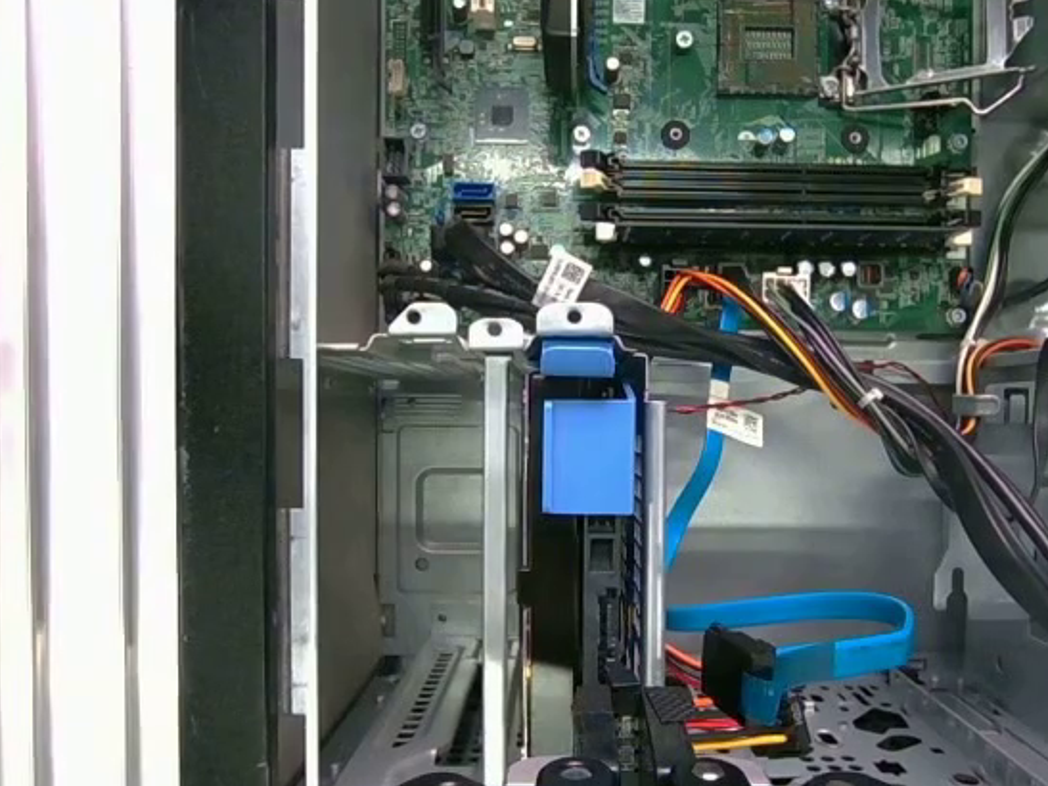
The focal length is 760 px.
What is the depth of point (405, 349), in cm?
18.6
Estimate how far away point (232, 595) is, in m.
0.155
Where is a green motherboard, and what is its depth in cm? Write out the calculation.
Location: (706, 54)
Edge pixels: (385, 135), (969, 148)
Size in the image = sqrt((969 - 385)^2 + (148 - 135)^2) = 584 px
Actual size ≈ 24.2 cm
Depth = focal length * actual size / size in the image = 760 * 24.2 / 584 = 31.5 cm
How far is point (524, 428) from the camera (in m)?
0.180
